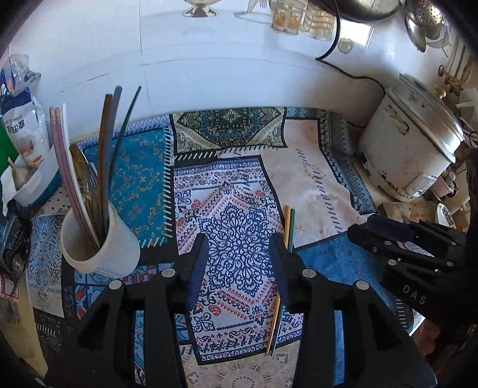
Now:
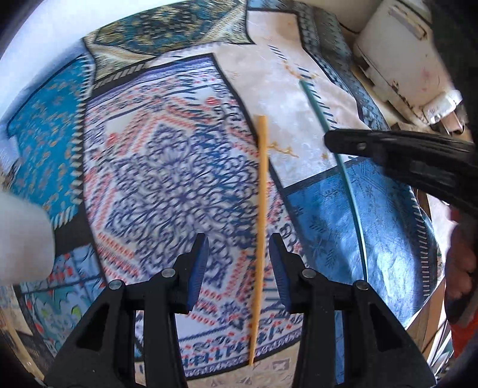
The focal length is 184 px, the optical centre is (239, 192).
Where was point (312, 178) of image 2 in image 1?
[312, 244]
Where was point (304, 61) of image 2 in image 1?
[318, 162]
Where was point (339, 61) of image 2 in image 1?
[345, 158]
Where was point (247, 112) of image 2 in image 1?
[279, 203]
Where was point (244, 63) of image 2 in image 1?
[279, 166]
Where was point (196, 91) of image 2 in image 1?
[250, 184]
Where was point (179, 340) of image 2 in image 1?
[221, 328]
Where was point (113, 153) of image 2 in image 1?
[198, 213]
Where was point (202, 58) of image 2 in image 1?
[253, 158]
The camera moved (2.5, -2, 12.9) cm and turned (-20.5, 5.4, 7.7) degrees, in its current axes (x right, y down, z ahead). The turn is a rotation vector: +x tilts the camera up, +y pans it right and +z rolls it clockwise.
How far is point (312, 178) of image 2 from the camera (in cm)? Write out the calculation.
In image 1: (312, 244)
Lens distortion: too large to triangulate
Estimated depth: about 16.2 cm
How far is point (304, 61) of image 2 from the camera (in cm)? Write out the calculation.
In image 1: (318, 162)
Lens distortion: too large to triangulate
Estimated depth: about 21.6 cm
